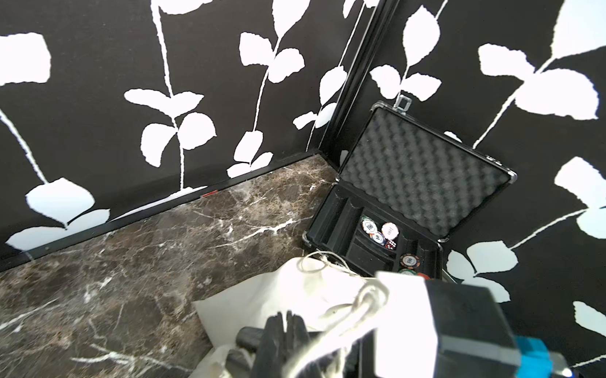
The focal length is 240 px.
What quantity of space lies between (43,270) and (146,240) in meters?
0.145

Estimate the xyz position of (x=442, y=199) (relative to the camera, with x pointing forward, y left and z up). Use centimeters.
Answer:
(58.7, -31.6, -2.2)

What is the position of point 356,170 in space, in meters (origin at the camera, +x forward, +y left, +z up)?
(0.636, -0.134, 0.045)

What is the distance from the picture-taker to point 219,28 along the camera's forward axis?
37.3 centimetres

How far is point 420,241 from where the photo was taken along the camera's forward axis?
2.057 ft

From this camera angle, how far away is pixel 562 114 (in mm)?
449

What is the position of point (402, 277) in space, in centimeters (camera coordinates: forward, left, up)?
(11.5, -4.5, -3.8)

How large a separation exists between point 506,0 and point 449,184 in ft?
1.050

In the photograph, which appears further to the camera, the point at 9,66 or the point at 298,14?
the point at 298,14

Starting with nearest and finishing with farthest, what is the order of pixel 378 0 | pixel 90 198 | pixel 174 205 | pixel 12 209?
pixel 12 209
pixel 90 198
pixel 174 205
pixel 378 0

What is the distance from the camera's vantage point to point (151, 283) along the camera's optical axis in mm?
399

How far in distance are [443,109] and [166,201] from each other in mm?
645

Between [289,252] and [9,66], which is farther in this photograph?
[289,252]

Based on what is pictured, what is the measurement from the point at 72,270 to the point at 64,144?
0.193m

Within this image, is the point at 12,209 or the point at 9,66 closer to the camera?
the point at 9,66

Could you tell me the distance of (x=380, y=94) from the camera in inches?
26.27

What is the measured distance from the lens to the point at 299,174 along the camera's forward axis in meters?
0.688

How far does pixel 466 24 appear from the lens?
500 mm

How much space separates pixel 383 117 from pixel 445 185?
0.651ft

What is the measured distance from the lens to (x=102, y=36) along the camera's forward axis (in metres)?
0.284

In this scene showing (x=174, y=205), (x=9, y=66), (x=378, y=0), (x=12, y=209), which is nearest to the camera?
(x=9, y=66)

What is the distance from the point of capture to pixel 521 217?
53.4 centimetres

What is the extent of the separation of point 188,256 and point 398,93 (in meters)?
0.599
